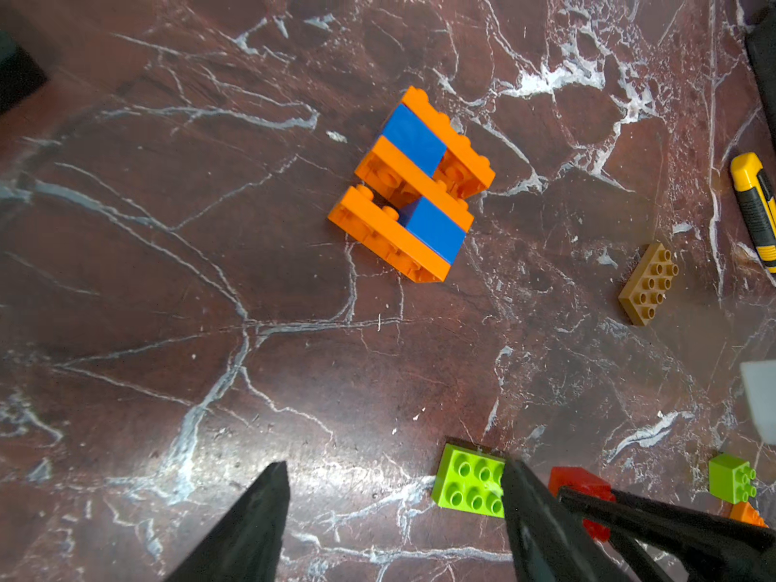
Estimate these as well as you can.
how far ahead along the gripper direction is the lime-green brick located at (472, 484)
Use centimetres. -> It's 7 centimetres.
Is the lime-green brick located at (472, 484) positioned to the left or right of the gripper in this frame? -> Pretty sure it's right.
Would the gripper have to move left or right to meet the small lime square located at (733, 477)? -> From what I can see, right.
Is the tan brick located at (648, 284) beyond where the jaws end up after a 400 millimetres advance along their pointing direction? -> No
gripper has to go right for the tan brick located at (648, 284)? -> Yes
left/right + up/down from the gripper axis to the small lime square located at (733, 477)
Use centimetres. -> Move the gripper 33 centimetres right and 20 centimetres down.
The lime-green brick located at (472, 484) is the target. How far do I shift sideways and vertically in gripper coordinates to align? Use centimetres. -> The alignment correction needed for the lime-green brick located at (472, 484) in the gripper's frame is 5 centimetres right and 10 centimetres down.
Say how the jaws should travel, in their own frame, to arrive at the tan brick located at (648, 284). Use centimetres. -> Measured from the fingertips in the gripper's own frame, the tan brick located at (648, 284) lies 21 centimetres right, 3 centimetres down and 18 centimetres forward.
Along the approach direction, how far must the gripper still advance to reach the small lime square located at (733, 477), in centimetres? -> About 14 centimetres.
